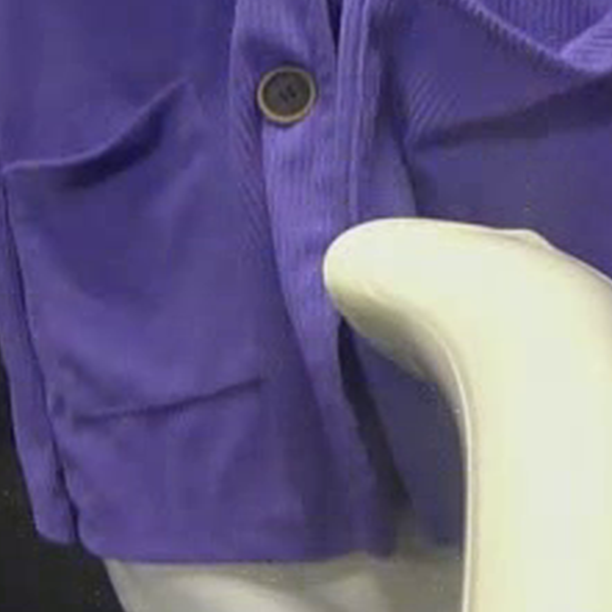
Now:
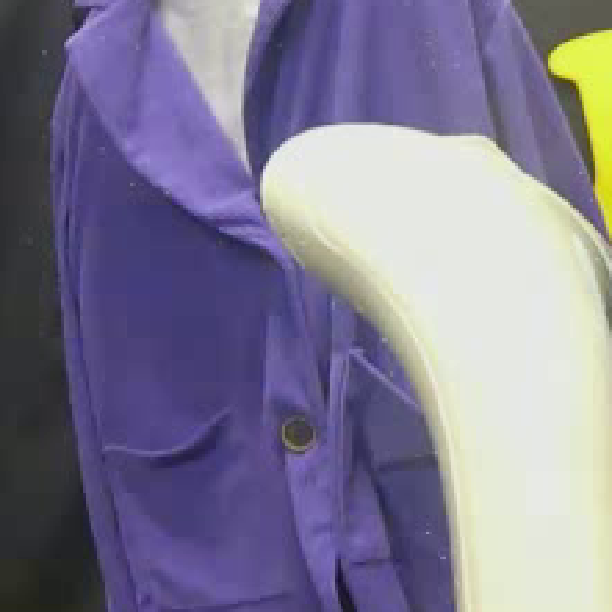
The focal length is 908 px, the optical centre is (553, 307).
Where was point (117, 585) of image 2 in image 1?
[23, 386]
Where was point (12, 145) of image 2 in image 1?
out of view
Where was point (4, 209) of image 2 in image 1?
out of view
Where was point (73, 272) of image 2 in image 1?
out of view
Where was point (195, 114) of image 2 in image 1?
out of view
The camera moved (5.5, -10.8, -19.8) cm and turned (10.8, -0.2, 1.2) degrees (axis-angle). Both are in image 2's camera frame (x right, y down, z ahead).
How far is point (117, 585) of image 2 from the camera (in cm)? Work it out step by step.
Match in image 1: (23, 386)
Lens distortion: too large to triangulate
Depth by eye ≈ 59.9 cm
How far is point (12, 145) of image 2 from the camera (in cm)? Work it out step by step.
Match in image 1: out of view, so can't triangulate
Depth by eye ≈ 108.1 cm
